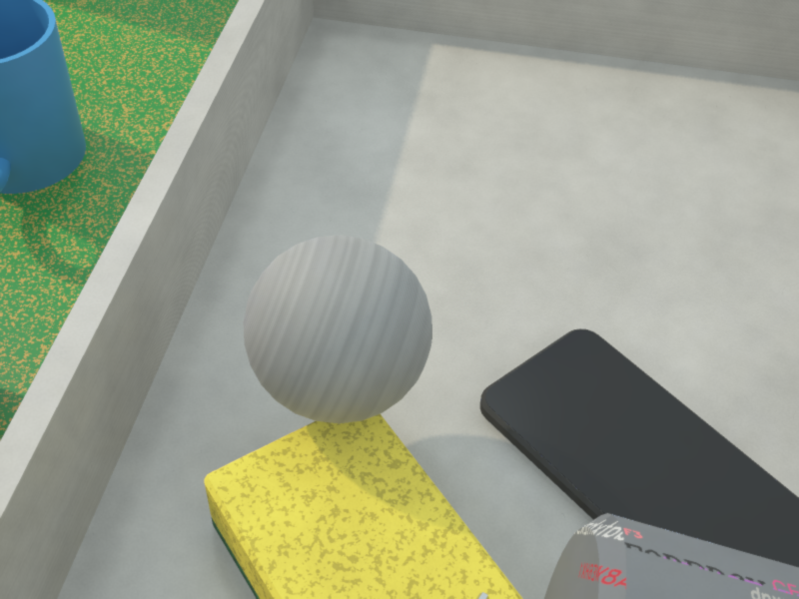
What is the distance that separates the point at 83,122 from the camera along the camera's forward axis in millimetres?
592

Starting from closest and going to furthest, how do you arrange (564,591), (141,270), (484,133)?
(564,591) < (141,270) < (484,133)

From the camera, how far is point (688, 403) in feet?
1.527

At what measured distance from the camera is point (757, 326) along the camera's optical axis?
0.498m

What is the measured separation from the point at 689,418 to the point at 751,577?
0.146m

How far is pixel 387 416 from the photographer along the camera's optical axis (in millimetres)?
455

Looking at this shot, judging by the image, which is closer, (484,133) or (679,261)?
(679,261)

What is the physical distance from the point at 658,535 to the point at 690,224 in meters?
0.265

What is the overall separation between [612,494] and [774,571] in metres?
0.110

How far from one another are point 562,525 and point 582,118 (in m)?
0.273

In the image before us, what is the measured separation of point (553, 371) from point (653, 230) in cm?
12.2

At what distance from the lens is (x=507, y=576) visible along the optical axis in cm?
40.5

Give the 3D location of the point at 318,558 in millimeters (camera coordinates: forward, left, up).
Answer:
(371, 29, -93)

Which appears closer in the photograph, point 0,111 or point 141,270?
point 141,270

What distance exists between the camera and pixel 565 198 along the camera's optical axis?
0.557 metres

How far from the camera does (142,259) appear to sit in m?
0.427

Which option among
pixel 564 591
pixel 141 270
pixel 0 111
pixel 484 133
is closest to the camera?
pixel 564 591

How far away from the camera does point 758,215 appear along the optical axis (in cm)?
55.2

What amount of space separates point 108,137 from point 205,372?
0.186 m

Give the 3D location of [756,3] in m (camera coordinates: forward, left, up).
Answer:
(0.605, -0.209, 0.173)

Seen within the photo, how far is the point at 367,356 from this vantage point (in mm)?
366

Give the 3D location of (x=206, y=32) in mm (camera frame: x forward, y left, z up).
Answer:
(657, 123, 170)
